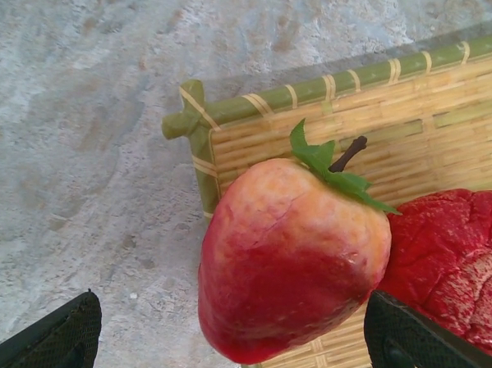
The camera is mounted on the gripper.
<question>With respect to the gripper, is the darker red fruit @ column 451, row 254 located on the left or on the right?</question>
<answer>right</answer>
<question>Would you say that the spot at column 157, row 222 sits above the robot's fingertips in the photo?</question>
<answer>yes</answer>
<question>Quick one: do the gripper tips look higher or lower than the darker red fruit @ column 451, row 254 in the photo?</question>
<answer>lower</answer>
